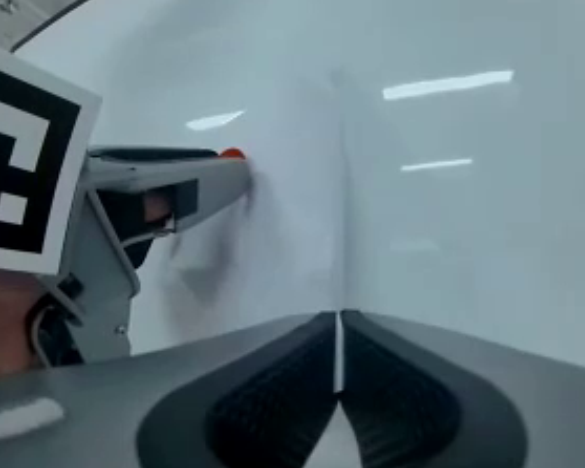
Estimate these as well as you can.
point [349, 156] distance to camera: 20.0 cm.
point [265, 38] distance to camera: 23.7 cm.
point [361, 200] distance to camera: 19.5 cm.
